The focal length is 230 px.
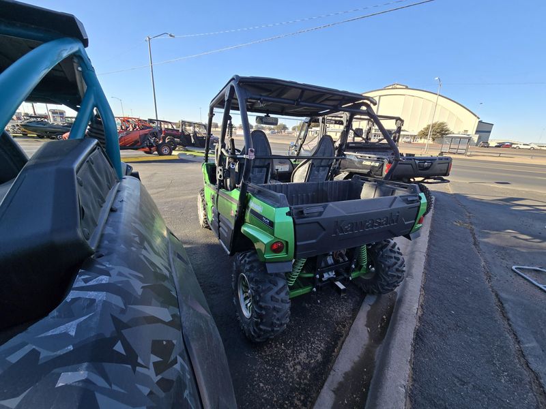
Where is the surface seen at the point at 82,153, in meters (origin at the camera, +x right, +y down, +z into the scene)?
(-0.89, -0.24, 1.08)

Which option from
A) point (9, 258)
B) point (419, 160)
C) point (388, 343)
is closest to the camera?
point (9, 258)

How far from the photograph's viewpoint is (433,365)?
6.98 feet

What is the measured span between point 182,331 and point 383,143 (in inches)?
344

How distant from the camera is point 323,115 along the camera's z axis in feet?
12.6

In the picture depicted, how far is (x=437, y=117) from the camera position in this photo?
67812 millimetres

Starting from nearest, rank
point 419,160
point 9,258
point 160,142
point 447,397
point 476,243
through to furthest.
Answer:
point 9,258, point 447,397, point 476,243, point 419,160, point 160,142

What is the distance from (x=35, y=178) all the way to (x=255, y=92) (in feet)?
7.44

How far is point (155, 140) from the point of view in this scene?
15.1 meters

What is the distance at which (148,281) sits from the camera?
3.52 ft

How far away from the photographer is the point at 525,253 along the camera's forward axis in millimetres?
4453

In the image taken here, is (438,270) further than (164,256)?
Yes

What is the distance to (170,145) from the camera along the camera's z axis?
16094 mm

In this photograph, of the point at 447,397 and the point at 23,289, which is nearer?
the point at 23,289

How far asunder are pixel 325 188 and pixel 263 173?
0.98 metres

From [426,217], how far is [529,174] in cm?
1652

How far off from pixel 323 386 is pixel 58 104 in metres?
3.65

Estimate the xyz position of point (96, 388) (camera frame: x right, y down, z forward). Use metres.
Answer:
(-0.47, 0.49, 0.61)

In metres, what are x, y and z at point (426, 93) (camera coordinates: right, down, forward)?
(41.66, -30.15, 62.81)

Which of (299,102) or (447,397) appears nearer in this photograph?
(447,397)

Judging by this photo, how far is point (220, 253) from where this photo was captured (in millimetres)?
3896

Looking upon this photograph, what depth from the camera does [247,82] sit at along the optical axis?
234 cm

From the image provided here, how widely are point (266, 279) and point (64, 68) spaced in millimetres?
2296
